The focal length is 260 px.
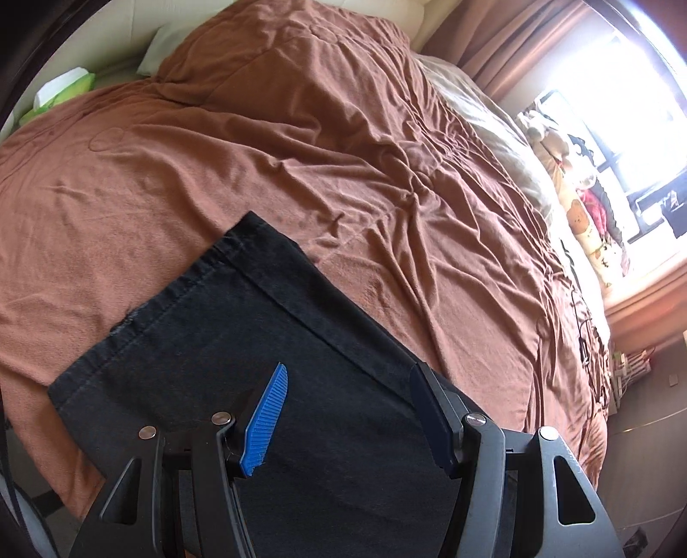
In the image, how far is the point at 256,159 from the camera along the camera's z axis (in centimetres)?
26.2

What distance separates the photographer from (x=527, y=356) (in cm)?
39.0

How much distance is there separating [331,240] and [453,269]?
0.620 ft

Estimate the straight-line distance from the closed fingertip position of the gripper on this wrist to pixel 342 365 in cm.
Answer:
9.1

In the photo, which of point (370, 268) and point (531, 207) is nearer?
point (370, 268)

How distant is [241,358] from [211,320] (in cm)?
3.6

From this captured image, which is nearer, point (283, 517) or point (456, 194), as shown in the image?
point (283, 517)

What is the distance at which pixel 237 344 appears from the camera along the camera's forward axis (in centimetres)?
18.1

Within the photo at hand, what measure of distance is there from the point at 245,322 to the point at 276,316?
0.03 m

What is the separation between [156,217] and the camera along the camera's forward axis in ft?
0.64

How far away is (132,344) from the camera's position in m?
0.14

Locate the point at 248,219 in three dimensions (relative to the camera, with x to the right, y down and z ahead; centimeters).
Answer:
(-8.1, -6.6, 20.6)

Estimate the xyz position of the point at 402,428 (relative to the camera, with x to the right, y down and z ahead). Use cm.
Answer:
(5.4, 12.1, 22.0)

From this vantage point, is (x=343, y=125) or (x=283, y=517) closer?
(x=283, y=517)

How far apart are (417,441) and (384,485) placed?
0.174ft

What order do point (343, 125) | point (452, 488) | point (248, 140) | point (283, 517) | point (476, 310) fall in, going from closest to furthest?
point (283, 517)
point (452, 488)
point (248, 140)
point (343, 125)
point (476, 310)

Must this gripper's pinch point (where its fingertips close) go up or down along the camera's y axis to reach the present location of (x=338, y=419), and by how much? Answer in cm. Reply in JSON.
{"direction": "down", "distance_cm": 6.4}

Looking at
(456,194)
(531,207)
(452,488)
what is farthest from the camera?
(531,207)

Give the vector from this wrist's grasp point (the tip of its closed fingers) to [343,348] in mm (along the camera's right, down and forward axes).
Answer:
(-1, 8, 91)

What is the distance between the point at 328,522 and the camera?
0.15 m

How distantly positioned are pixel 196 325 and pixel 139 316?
1.80 inches

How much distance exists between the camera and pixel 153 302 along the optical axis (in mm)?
158

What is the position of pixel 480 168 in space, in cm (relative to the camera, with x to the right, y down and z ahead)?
(36.3, -34.5, 57.8)

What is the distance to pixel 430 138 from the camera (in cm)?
48.2

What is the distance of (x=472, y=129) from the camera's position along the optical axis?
58.8cm

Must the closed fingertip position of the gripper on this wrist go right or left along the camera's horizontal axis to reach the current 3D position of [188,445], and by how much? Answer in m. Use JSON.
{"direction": "left", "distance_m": 0.047}

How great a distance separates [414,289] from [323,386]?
156 millimetres
